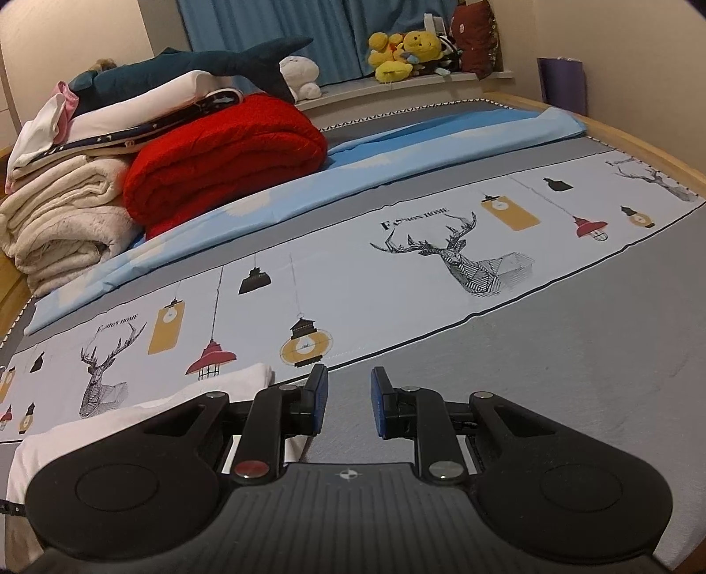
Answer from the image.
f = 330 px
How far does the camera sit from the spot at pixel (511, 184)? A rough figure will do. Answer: 23 inches.
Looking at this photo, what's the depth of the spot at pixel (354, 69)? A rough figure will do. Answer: 64 inches.
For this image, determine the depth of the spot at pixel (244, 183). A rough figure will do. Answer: 32 inches.
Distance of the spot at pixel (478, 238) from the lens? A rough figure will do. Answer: 19 inches.
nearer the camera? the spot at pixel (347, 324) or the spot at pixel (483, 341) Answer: The spot at pixel (483, 341).
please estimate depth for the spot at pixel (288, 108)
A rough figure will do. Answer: 32 inches.
